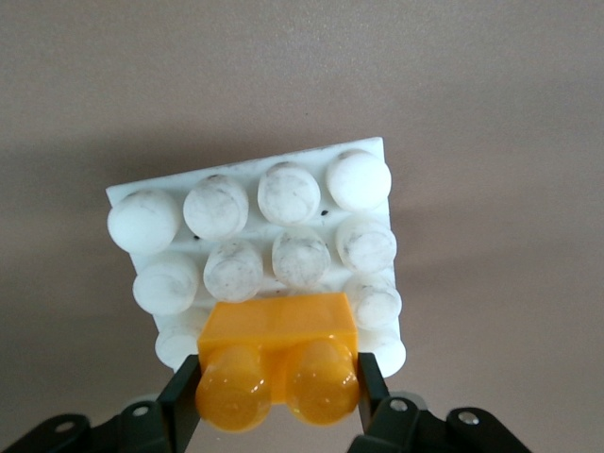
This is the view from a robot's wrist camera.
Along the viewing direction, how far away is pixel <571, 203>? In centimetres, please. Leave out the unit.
19.9
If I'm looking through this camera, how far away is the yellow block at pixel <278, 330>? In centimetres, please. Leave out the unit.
14.0
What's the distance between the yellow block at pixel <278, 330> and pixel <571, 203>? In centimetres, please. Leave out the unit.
17.5
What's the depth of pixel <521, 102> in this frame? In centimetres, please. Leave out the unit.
17.6
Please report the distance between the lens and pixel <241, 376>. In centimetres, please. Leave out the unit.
12.3
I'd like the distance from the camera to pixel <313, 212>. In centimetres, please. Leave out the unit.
15.4
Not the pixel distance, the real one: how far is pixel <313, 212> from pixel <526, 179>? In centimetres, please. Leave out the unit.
12.0
